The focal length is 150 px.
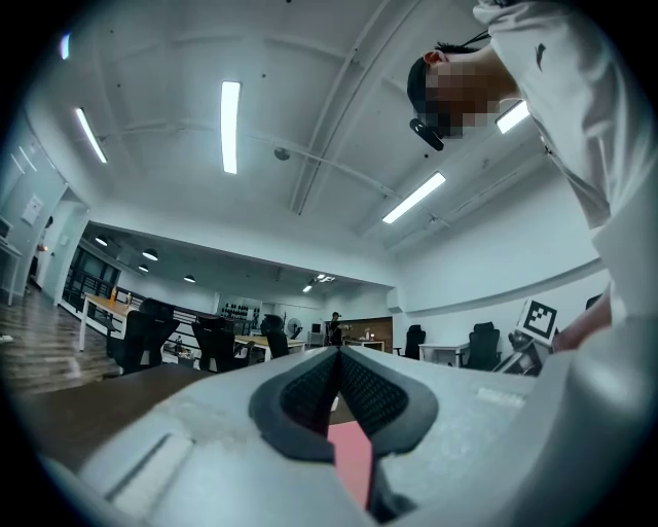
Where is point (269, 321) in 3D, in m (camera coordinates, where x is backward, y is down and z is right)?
(-1.420, 0.532, -0.616)

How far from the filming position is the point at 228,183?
2.574 m

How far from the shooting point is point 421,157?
6.185 feet

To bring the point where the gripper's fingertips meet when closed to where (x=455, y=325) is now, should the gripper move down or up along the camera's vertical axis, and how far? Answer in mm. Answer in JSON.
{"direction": "down", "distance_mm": 1025}

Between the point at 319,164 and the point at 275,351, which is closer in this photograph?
the point at 275,351

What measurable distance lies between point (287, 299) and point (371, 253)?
2853mm

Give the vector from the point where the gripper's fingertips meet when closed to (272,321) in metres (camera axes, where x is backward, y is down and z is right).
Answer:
(-1.303, 0.475, -0.589)

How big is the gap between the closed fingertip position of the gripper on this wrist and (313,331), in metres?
5.007

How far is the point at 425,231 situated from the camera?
2.939 meters

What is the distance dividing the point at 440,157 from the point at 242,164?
319.9 centimetres

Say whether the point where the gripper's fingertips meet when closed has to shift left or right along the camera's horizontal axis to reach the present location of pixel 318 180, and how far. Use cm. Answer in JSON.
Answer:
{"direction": "left", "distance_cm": 24.9}

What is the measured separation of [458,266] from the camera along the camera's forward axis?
7.928 feet

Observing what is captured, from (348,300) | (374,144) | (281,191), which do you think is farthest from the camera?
(348,300)

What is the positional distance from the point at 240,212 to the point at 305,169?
4.998 feet

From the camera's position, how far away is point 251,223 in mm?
2716

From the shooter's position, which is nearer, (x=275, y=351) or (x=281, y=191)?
(x=275, y=351)

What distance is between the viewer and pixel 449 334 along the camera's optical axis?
2397 mm

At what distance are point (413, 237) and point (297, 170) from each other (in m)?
2.755

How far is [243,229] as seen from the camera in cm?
262.6

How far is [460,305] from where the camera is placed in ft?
7.646

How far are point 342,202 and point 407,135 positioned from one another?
1666 mm

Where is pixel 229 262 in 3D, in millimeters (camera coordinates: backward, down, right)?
(-4223, -147, -3136)

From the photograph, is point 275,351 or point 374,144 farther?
point 374,144

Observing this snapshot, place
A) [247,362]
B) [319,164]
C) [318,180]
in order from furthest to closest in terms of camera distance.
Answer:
1. [318,180]
2. [319,164]
3. [247,362]

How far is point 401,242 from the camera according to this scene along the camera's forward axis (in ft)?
11.430

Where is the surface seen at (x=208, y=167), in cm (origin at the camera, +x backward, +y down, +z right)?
(-215.6, -191.1, -235.6)

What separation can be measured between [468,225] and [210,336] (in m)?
4.143
